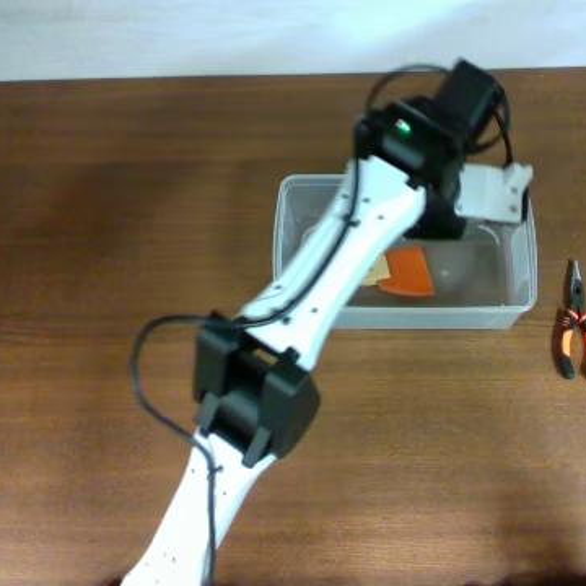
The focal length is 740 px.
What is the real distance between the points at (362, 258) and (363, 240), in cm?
1.4
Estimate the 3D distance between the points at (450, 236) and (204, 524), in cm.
36.7
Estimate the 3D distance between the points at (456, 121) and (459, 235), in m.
0.148
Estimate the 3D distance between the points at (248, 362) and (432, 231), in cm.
26.4
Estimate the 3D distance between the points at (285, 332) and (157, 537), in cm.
24.5
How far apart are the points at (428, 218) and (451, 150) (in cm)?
18.0
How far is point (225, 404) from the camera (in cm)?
59.4
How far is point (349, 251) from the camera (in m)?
0.566
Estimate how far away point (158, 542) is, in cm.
65.0
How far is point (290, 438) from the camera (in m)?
0.595
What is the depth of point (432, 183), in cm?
60.0
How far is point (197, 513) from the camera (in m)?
0.628
